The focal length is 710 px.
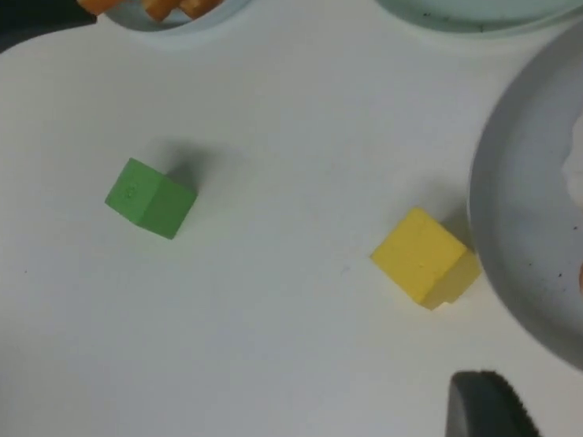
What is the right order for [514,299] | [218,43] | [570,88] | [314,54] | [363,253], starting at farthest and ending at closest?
[218,43] → [314,54] → [363,253] → [570,88] → [514,299]

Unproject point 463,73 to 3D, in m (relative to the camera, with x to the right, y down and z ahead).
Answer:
(0.094, -0.079, 0.401)

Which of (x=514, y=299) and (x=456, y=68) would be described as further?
(x=456, y=68)

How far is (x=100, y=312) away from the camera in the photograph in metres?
0.487

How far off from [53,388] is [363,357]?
0.772 ft

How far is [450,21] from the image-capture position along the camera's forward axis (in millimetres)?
411

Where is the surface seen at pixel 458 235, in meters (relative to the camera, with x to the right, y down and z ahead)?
(0.087, 0.009, 0.374)

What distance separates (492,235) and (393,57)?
132mm

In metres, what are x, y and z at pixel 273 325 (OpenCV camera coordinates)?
(-0.010, 0.063, 0.414)

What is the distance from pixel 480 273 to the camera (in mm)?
362

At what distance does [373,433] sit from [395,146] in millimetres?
158

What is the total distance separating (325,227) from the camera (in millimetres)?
416

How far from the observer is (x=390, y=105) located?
0.419 m

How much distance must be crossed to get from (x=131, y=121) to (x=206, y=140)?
7.7 cm

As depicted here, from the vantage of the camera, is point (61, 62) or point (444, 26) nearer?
point (444, 26)

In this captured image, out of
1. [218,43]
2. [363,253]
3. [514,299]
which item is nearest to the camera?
[514,299]

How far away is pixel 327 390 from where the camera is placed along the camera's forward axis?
384 millimetres

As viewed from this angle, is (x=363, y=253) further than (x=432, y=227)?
Yes

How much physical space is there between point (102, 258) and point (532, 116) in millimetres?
299

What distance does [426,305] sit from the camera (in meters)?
0.344

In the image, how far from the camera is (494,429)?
9.3cm

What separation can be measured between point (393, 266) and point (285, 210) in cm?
10.4

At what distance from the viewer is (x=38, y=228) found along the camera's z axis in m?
0.546
